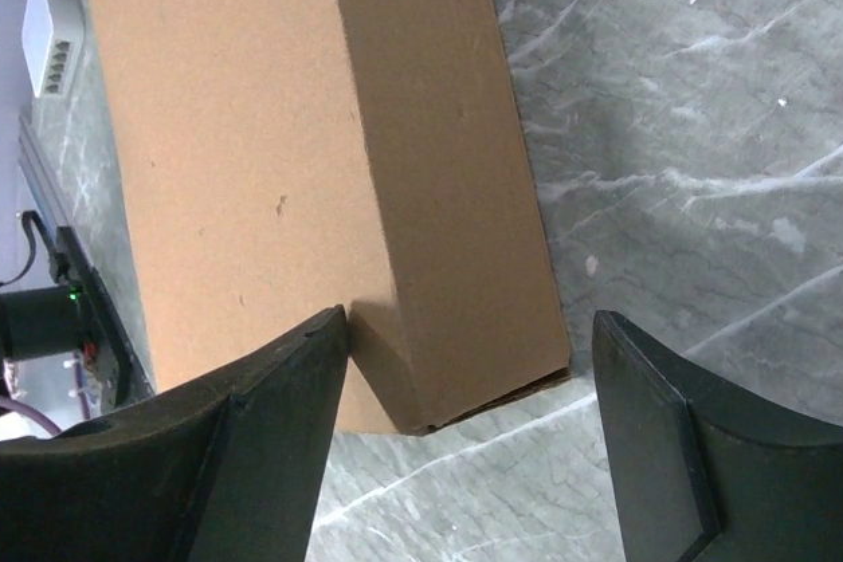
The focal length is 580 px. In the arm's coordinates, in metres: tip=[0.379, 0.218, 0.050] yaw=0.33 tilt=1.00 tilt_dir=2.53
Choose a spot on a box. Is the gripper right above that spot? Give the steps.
Box: pixel (328, 181)
Going straight down, the gripper lands at: (472, 322)
Gap right in the picture ≈ -0.029 m
Gap up in the picture ≈ 0.036 m
Picture right, in the arm's axes = (cos(yaw), sin(yaw)) = (cos(0.33), sin(0.33)) = (0.946, 0.324)
Picture up, in the arm's axes = (-sin(yaw), cos(yaw)) = (-0.324, 0.946)
Move = gap right × picture right + gap up × picture up = -0.029 × (0.946, 0.324) + 0.036 × (-0.324, 0.946) = (-0.039, 0.025) m
New position = tip + move = (0.379, 0.218) + (-0.039, 0.025) = (0.340, 0.243) m
Length of the move = √((-0.039)² + 0.025²) = 0.046 m
Lined up (within 0.02 m)? 0.046 ≥ 0.02, so no
